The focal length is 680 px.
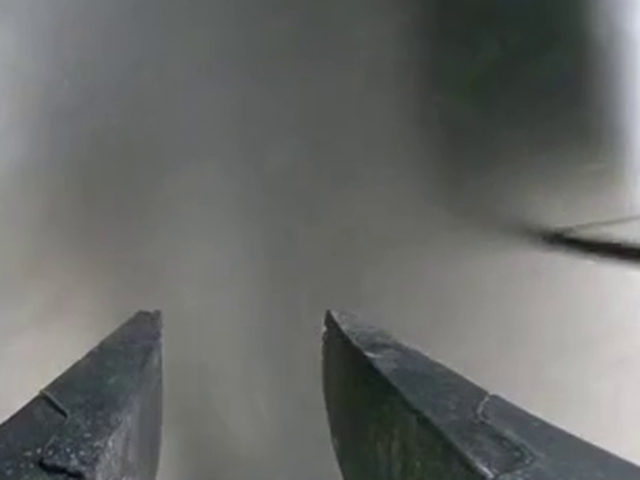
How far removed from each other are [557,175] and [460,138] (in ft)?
0.204

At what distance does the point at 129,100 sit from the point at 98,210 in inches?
2.15

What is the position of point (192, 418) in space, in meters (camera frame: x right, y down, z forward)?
(-0.065, 0.091, 0.340)

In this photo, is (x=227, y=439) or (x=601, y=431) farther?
(x=601, y=431)

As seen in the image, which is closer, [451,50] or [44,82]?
[44,82]

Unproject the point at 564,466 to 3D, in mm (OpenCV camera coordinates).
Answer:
(22, 21, 67)

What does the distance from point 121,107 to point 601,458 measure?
28.2 cm

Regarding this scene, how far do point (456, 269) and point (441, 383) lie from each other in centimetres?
30.2

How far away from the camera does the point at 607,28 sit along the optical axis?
1.302ft

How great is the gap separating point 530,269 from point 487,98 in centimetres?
9.6

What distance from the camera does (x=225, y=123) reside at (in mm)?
329

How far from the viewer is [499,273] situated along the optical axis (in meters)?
0.390

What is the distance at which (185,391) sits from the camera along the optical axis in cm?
33.7

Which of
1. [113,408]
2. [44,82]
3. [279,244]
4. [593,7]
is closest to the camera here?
[113,408]

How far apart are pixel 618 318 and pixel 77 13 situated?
0.337 m

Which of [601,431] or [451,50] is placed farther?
[601,431]

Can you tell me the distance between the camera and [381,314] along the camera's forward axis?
36.9 centimetres

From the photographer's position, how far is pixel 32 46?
29.4 centimetres

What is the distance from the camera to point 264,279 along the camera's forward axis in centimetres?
34.5

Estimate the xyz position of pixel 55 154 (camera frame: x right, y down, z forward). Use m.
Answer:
(-0.124, -0.040, 0.302)

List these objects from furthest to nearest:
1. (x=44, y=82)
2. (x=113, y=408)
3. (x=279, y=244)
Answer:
1. (x=279, y=244)
2. (x=44, y=82)
3. (x=113, y=408)

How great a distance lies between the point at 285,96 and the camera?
338 millimetres

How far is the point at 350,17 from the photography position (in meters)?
0.346
